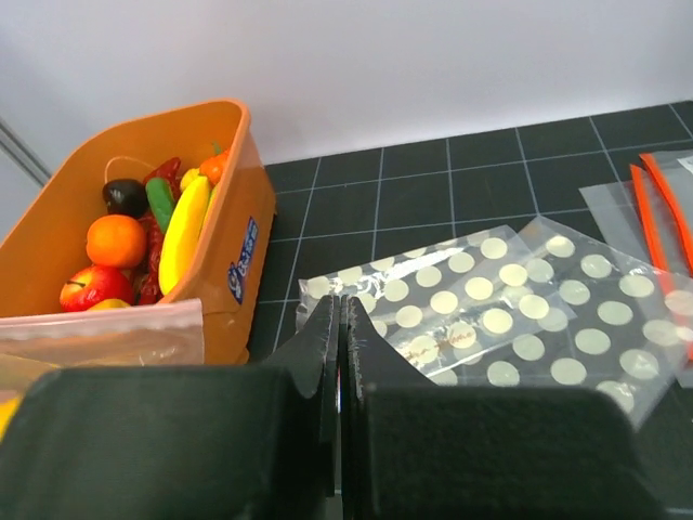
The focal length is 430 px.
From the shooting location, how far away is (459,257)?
496 mm

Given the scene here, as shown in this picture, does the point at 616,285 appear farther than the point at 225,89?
No

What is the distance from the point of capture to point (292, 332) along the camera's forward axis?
1.650 feet

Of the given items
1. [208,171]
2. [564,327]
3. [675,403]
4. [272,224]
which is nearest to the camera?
[675,403]

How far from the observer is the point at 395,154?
67.9 centimetres

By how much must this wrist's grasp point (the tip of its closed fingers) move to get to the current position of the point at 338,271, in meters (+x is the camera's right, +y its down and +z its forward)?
(-0.009, -0.004, 0.362)

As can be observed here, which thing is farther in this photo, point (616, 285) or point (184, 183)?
point (184, 183)

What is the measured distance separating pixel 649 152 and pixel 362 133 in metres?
0.410

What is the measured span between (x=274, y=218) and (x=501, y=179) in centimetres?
33.4

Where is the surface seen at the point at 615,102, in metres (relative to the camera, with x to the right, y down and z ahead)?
(0.395, -0.232, 0.620)

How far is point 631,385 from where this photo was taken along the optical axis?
1.208 feet

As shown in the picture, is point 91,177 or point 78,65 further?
point 78,65

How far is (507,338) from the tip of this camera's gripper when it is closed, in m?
0.327

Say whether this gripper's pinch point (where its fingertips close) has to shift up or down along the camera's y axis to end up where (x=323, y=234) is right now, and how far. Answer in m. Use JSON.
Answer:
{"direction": "up", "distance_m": 0.053}

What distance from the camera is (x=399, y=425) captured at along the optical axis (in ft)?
0.107

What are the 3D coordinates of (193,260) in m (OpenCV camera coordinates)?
(-0.137, 0.001, 0.373)

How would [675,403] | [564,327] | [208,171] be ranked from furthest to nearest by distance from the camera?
[208,171] > [564,327] > [675,403]

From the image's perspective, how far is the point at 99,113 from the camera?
2.407ft

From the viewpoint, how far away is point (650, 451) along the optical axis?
0.338m

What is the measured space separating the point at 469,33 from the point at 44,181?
0.832 meters

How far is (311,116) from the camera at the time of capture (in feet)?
2.280

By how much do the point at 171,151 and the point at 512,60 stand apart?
51.4 centimetres

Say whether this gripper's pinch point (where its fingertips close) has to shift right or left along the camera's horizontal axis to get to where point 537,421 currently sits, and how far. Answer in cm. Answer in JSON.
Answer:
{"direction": "right", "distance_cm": 1.7}

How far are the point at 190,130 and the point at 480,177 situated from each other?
1.374ft

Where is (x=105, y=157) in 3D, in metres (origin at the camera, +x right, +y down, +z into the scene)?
(-0.358, -0.150, 0.620)

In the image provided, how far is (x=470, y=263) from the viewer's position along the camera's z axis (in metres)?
0.486

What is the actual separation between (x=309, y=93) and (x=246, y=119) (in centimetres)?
17.9
